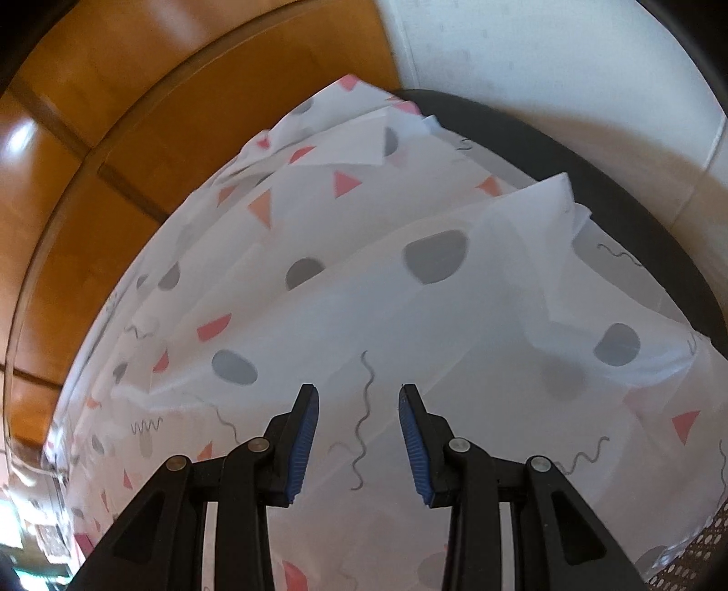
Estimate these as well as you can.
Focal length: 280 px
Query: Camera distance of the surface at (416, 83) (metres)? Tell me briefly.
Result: Measured from the camera, the surface at (416, 83) is 0.305m away.
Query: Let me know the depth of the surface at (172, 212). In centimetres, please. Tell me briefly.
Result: The camera sees the surface at (172, 212) at a depth of 27.4cm.
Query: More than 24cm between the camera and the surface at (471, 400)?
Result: No
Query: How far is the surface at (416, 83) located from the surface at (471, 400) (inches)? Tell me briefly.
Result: As the crow flies, the surface at (416, 83) to the surface at (471, 400) is 17.0in.
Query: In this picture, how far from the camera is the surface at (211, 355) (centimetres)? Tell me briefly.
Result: Along the camera's viewing axis, the surface at (211, 355) is 16.2cm out.
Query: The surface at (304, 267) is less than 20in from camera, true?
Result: Yes
